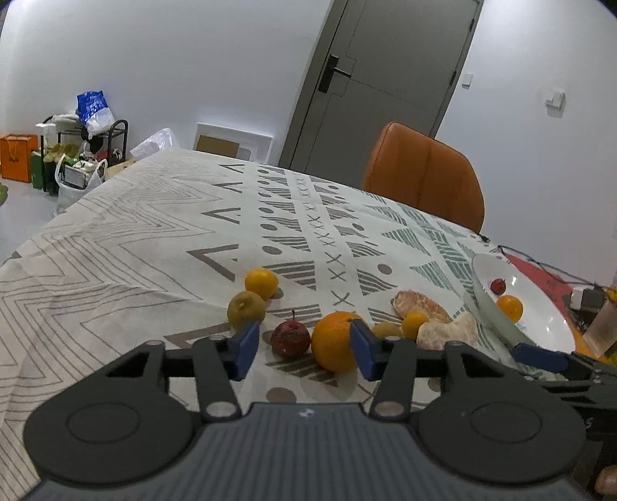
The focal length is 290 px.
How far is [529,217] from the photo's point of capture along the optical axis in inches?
35.15

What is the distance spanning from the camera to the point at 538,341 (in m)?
0.287

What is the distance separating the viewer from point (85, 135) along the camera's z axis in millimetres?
1222

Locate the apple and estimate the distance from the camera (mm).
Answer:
(290,338), 178 mm

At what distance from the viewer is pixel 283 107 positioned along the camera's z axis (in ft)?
4.840

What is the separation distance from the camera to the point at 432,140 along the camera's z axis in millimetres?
815

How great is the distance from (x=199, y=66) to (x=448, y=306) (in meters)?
1.682

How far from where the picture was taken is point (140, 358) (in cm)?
8.1

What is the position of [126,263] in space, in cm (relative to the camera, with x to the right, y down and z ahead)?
(-14.2, 0.5, 19.5)

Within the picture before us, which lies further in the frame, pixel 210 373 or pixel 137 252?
pixel 137 252

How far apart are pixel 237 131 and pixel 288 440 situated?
1.682 metres

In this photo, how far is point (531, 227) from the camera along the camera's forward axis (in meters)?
0.878

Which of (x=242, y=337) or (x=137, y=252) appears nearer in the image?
(x=242, y=337)

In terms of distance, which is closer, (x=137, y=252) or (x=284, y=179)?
(x=137, y=252)

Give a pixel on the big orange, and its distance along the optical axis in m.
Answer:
[333, 341], 0.171 m

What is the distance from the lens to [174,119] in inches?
56.27

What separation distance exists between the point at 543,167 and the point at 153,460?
1.316 m

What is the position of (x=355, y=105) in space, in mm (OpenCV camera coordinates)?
(289, -890, 1493)

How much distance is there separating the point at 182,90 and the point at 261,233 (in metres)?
1.559
